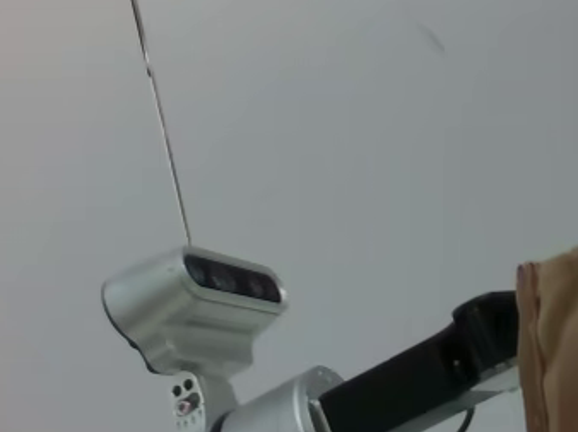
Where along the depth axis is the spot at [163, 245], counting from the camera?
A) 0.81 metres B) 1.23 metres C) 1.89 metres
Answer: A
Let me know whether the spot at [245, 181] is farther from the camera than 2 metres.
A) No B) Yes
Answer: A
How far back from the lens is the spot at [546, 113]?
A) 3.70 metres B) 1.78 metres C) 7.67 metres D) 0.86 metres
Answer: D
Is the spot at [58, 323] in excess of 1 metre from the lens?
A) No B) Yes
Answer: A
